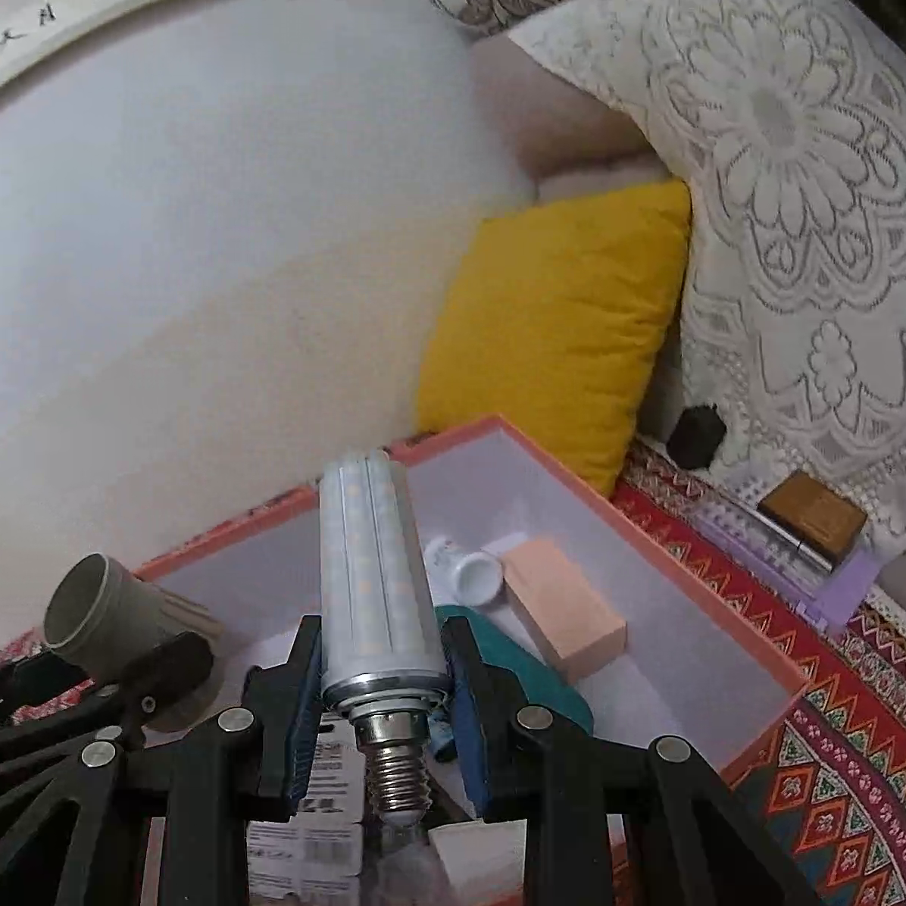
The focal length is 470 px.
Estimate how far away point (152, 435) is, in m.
0.630
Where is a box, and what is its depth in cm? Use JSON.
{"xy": [767, 667], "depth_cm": 14.9}
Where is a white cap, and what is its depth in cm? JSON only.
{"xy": [476, 576], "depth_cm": 37.0}
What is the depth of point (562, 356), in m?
0.451
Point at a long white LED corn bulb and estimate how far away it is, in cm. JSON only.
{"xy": [370, 576], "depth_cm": 11.8}
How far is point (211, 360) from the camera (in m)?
0.610
